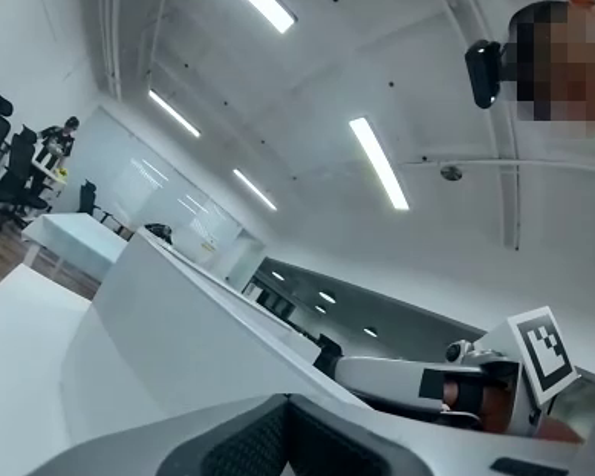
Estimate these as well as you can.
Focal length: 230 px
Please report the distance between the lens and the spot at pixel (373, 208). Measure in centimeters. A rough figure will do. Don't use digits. four hundred fifty-two centimetres
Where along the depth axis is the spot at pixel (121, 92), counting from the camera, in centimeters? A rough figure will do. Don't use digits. three hundred ninety-nine centimetres
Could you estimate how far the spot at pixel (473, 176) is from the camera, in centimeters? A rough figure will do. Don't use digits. two hundred fifty-nine centimetres
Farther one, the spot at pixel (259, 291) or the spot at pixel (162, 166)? the spot at pixel (162, 166)
